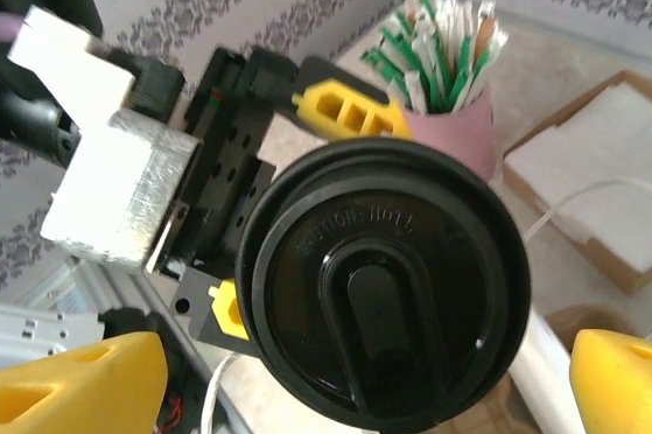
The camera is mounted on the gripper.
(1) Please work out how wide the round black lid at pixel 384,291 is. (in metres)
Solution: I'd say 0.088 m.
(2) What's the camera depth reading for the round black lid at pixel 384,291 (metres)?
Solution: Close to 0.124 m.
